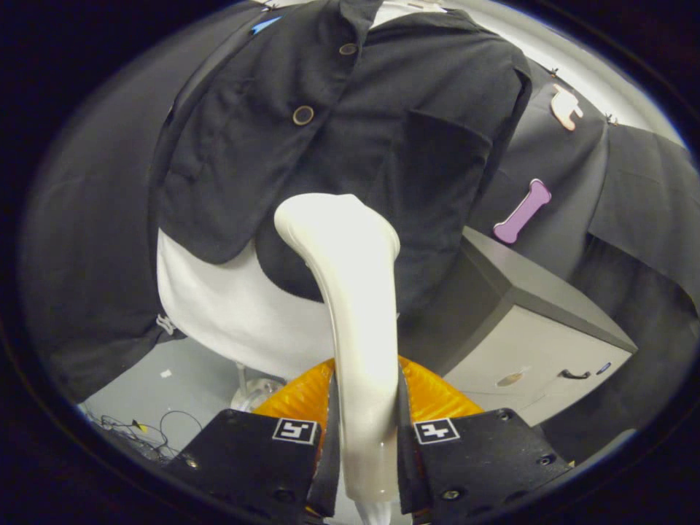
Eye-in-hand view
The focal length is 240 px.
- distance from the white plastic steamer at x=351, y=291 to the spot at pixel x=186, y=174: 0.235 m
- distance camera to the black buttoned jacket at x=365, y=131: 0.186 m
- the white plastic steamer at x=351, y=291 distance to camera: 0.124 m
